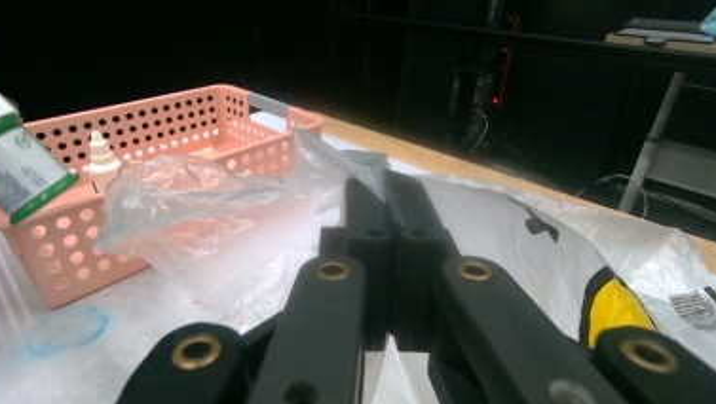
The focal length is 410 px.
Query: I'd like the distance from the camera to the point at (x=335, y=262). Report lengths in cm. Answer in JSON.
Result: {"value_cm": 7.5}
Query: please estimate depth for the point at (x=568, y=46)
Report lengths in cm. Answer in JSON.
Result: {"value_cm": 94.9}
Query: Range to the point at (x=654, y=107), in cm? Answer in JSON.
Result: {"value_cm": 142.7}
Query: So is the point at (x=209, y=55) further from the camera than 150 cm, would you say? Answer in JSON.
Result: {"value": false}
